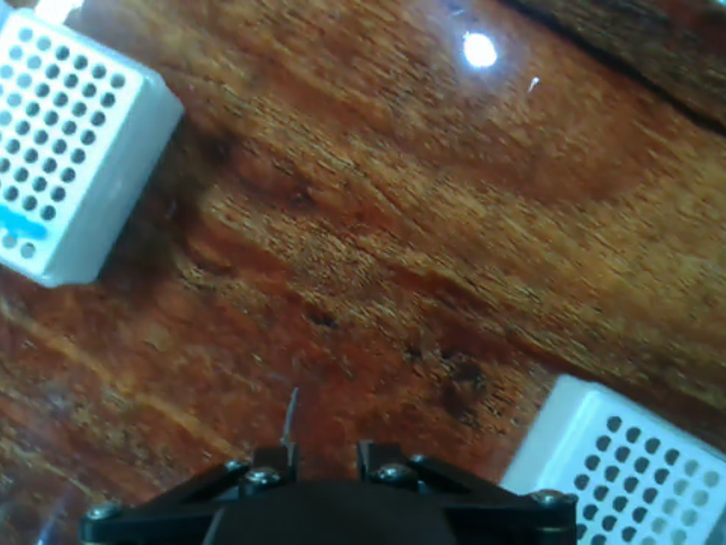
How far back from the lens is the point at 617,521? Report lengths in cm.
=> 33.0 cm
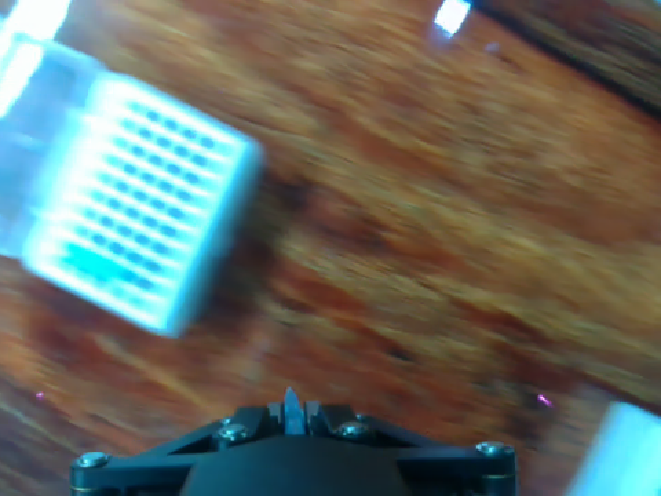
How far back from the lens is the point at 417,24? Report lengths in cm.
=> 38.7 cm
